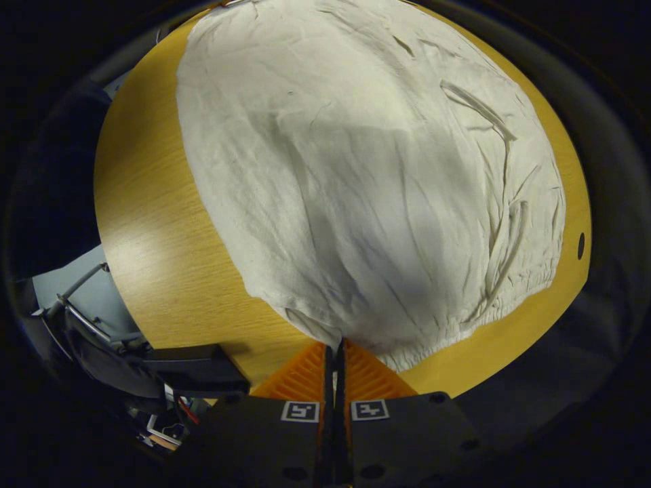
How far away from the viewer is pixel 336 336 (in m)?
0.13

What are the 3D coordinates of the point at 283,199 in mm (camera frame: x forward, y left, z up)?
(109, 22, 26)

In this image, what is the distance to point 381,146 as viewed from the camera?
11.4 centimetres

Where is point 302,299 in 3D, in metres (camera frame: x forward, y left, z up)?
(0.116, 0.013, -0.035)

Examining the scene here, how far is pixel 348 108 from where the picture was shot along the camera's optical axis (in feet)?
0.36

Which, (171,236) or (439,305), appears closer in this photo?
(171,236)

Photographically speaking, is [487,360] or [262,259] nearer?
[262,259]

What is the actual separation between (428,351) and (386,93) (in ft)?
0.73

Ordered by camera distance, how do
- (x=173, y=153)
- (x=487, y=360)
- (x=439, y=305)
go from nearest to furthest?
1. (x=173, y=153)
2. (x=439, y=305)
3. (x=487, y=360)

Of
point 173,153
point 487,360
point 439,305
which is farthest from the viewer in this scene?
point 487,360

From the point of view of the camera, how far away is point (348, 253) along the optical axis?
11.8cm

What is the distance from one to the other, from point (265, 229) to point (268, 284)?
33 millimetres

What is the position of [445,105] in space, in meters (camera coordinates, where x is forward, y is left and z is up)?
(0.112, -0.089, 0.120)

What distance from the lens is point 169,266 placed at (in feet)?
0.37

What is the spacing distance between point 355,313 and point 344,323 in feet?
0.03

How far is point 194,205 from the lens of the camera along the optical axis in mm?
109

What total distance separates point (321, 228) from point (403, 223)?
48 mm

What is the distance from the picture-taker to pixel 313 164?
4.34 inches

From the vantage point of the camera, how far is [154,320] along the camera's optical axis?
0.12m

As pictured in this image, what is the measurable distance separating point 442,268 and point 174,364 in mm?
211

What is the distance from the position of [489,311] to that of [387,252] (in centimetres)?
12.5

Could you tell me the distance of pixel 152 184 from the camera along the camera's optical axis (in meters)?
0.10
